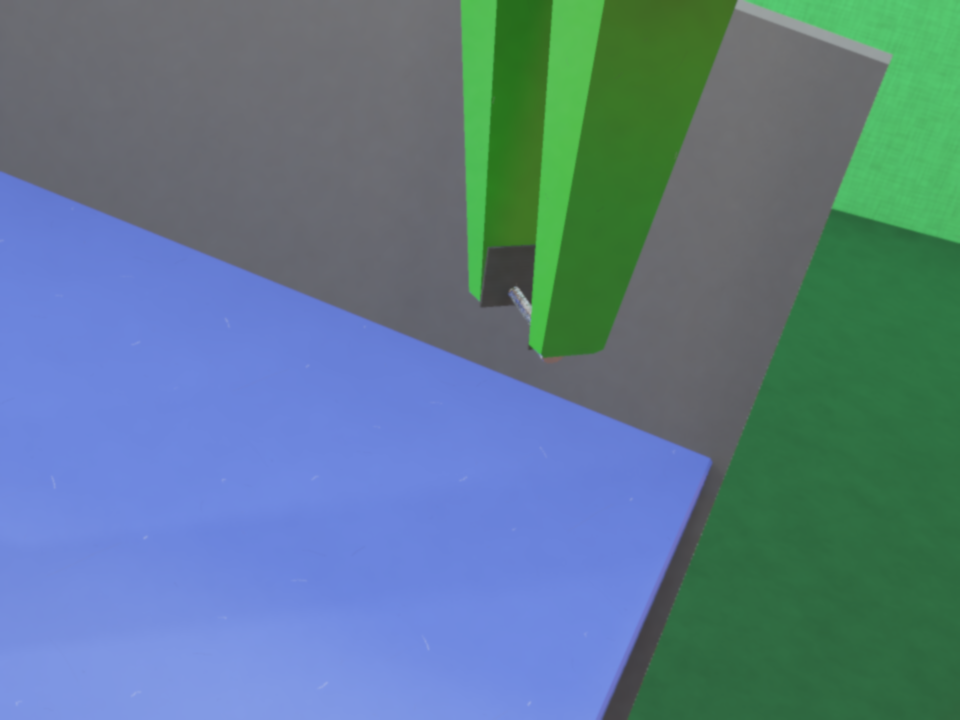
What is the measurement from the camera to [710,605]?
8.448ft

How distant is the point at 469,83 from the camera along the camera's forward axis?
1.408 feet

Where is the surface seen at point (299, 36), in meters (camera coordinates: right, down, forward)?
(-0.108, -0.194, 1.101)

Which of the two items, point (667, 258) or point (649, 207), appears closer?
point (649, 207)

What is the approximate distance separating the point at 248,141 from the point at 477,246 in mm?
725

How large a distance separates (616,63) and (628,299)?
0.729m

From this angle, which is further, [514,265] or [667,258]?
[667,258]

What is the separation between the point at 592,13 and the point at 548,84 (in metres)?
0.026

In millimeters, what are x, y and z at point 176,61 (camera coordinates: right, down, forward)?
(-188, -185, 1133)

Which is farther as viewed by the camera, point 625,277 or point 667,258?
point 667,258

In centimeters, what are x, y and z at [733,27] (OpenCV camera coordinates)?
(14.1, -18.4, 101.6)

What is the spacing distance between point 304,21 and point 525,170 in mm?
691

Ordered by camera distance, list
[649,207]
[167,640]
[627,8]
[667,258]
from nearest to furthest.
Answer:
1. [627,8]
2. [649,207]
3. [167,640]
4. [667,258]

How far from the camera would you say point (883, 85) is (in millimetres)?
3814

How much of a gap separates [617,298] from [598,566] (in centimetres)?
59.9

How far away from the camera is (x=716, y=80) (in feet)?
3.385

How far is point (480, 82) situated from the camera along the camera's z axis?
1.391 feet

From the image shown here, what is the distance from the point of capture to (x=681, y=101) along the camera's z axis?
0.392 meters

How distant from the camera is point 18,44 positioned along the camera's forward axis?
1.164 m

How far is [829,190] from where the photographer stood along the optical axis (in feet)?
3.404

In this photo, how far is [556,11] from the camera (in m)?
0.386

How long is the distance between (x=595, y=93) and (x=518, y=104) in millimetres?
46

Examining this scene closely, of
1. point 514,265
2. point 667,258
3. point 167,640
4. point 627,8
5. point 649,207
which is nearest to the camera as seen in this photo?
point 627,8
